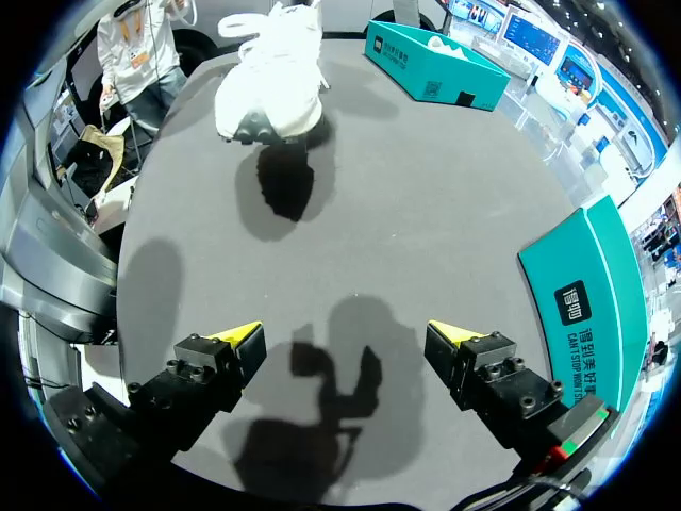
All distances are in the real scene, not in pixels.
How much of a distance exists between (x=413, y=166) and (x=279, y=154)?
211 millimetres

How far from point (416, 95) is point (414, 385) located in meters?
0.55

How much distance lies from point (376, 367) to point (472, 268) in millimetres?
177

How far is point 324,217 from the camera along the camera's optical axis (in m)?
0.28

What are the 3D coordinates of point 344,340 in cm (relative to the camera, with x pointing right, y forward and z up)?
(0.2, 22.0, -9.7)

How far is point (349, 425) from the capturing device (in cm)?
18.0

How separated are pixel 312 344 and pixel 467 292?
196 mm

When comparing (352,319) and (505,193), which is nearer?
(352,319)

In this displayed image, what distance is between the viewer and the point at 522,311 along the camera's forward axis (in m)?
0.24

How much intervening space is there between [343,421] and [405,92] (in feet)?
2.10

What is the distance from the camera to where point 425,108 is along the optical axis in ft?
1.38

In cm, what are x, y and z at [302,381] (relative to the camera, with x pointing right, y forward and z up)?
(-4.1, 19.8, -13.8)

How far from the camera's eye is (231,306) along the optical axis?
0.22 metres

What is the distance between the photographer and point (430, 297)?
244 mm

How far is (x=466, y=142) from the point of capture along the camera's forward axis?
379mm

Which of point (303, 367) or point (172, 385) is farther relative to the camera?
point (303, 367)

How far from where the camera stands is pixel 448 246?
0.27 metres

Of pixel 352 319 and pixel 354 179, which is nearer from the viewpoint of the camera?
pixel 352 319

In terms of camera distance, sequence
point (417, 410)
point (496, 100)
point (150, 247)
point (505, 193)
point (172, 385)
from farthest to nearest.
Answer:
point (496, 100) → point (505, 193) → point (150, 247) → point (417, 410) → point (172, 385)

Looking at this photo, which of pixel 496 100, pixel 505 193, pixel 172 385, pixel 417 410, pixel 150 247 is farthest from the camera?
pixel 496 100

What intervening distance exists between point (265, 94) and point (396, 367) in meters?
0.28

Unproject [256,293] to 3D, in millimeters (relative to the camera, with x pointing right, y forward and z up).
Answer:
(-95, 233, -52)

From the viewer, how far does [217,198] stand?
28.2 cm
